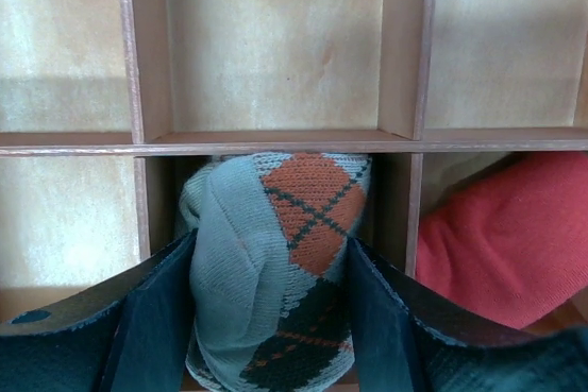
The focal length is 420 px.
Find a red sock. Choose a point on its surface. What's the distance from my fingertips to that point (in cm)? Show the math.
Where the fingertips would meet: at (273, 244), depth ≈ 14.9 cm
Red sock: at (538, 229), depth ≈ 14.2 cm
Ahead = object depth - fingertip depth = 14.2 - 14.9 = -0.7 cm
Right of the fingertips ≈ 9.1 cm
Down from the fingertips ≈ -0.6 cm
Distance = sqrt(ahead^2 + right^2 + down^2) = sqrt((-0.7)^2 + 9.1^2 + (-0.6)^2) = 9.1 cm
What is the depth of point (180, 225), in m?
0.149
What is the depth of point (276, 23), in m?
0.158
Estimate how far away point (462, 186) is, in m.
0.175
